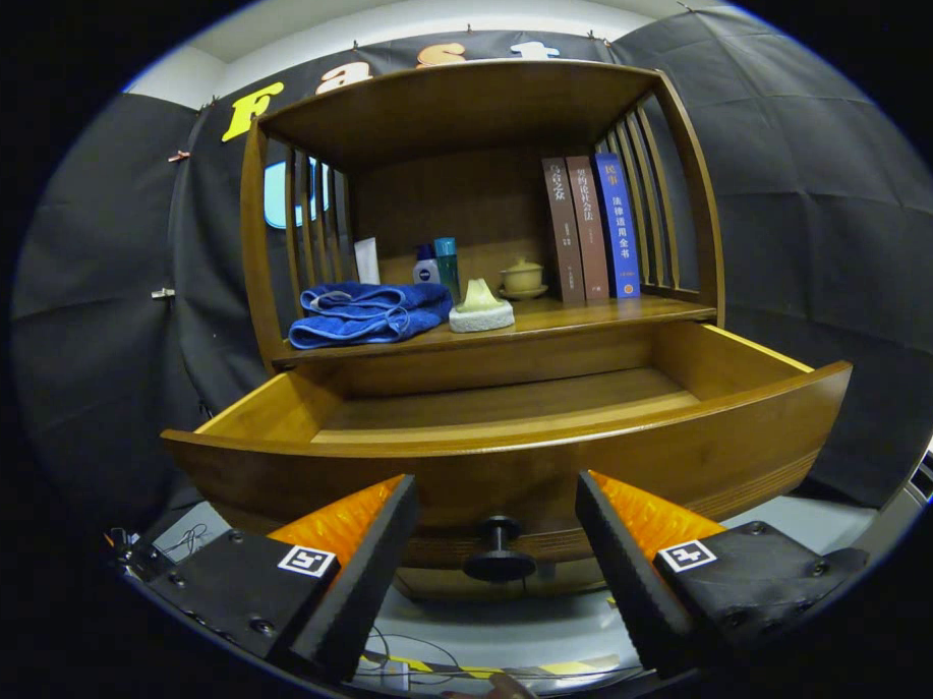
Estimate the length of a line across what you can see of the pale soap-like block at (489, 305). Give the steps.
Actual span: about 6.1 cm
Opposite edges: (457, 305), (511, 305)
Apparent span = 511 - 457 = 54 px
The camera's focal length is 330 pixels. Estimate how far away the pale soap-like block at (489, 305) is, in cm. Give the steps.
Distance = focal length * actual span / apparent span = 330 * 6.1 / 54 = 37.3 cm
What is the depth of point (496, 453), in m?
0.142
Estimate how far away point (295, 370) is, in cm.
36.0
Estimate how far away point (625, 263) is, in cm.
47.5
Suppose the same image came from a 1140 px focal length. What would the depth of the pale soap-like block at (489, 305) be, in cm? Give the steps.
Distance = focal length * actual span / apparent span = 1140 * 6.1 / 54 = 128.8 cm
